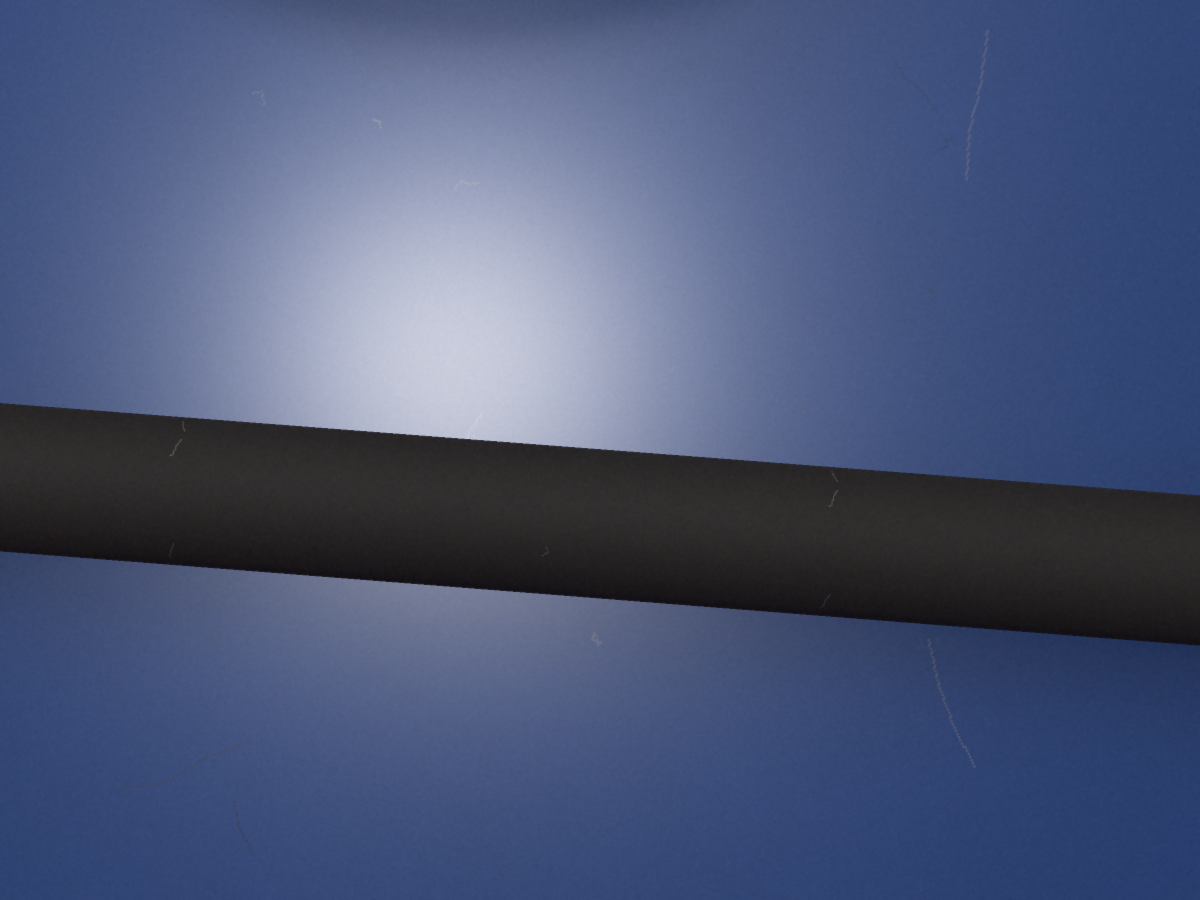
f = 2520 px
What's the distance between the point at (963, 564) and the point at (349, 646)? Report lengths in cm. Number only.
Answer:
11
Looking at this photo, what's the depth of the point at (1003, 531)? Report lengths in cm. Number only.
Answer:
41
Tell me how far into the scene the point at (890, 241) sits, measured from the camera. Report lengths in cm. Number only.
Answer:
44
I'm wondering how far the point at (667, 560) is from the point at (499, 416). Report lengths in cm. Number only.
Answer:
5
